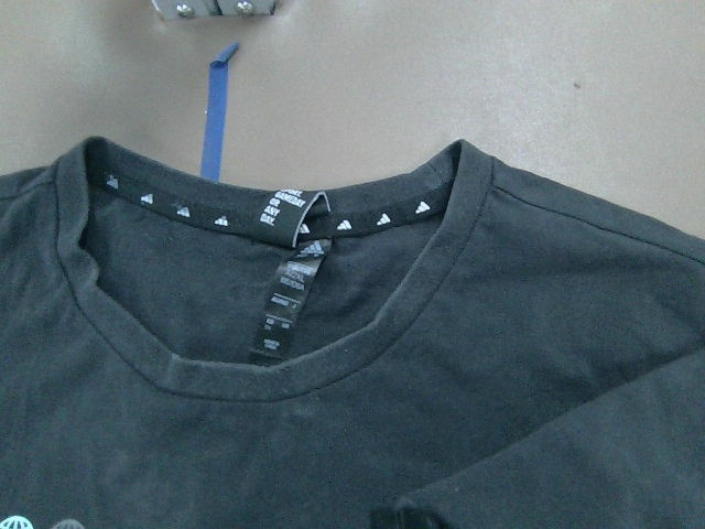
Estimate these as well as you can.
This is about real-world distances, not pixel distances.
**what is distance between point (384, 304) and point (672, 40)**
About 20.4 cm, straight-line.

**Which sits further from the lens, point (252, 32) or point (524, 438)?**
My answer is point (252, 32).

**Camera distance of point (624, 440)?**
Somewhere near 20.3 cm.

